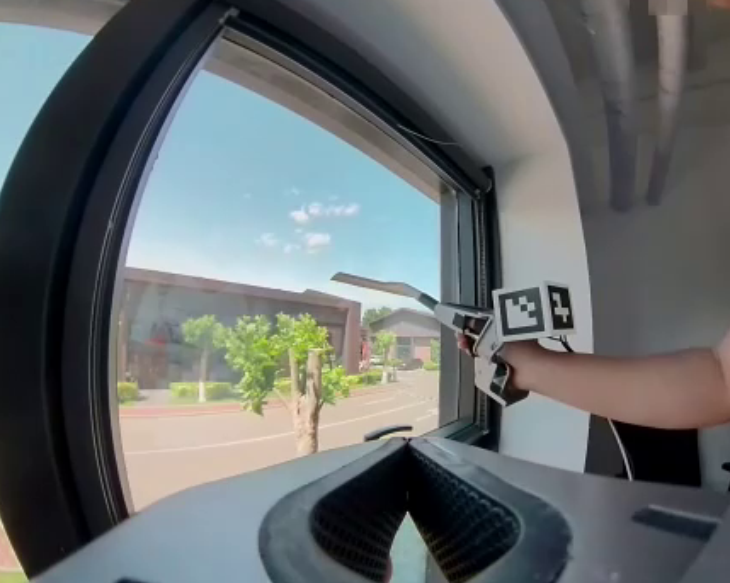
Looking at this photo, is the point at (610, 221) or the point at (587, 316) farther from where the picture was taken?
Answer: point at (610, 221)
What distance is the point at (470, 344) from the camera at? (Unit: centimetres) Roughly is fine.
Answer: 38
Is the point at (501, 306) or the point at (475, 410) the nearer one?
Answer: point at (501, 306)
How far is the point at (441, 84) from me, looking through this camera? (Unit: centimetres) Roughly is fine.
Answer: 52
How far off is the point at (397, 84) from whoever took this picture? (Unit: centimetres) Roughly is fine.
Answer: 54
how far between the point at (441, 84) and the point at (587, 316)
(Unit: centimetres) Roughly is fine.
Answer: 70
